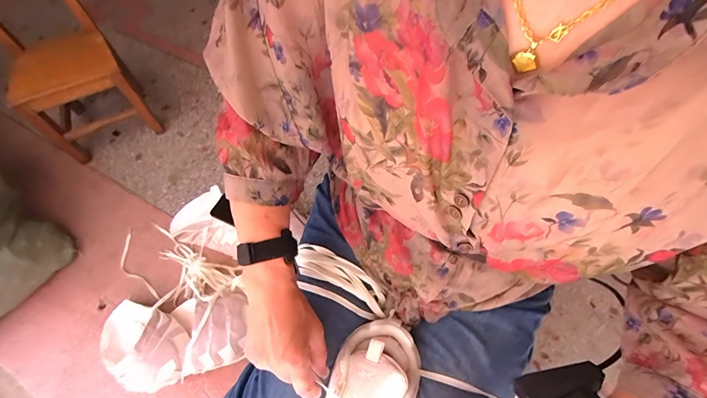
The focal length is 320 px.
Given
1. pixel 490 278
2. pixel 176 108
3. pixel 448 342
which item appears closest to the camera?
pixel 490 278

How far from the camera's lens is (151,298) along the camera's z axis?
86.4 cm

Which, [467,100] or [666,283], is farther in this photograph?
[666,283]

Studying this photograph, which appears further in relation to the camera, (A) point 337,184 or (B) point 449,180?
(A) point 337,184

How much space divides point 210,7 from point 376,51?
178.9 centimetres

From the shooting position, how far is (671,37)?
11.8cm

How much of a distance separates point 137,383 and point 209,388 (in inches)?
6.30

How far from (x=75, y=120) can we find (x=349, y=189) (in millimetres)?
1358

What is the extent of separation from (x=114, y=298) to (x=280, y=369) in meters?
0.809

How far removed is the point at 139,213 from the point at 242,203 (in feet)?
2.951

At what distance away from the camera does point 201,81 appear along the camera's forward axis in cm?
126.1

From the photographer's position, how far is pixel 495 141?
0.194m

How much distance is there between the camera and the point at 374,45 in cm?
19.4

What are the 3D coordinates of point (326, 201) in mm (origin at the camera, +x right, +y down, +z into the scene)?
(-40, 3, 478)

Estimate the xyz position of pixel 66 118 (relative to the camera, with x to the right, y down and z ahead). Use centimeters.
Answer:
(-107.5, -30.3, 120.6)

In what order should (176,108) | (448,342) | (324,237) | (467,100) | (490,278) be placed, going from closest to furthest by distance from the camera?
(467,100), (490,278), (448,342), (324,237), (176,108)

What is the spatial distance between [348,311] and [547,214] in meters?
0.288

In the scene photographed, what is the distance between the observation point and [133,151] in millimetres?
1141

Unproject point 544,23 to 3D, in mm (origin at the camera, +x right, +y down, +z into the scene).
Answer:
(92, -84, 154)

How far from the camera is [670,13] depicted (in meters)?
0.119

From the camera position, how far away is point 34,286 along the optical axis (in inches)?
33.50

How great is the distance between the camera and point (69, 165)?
3.582 ft

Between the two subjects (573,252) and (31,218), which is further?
(31,218)
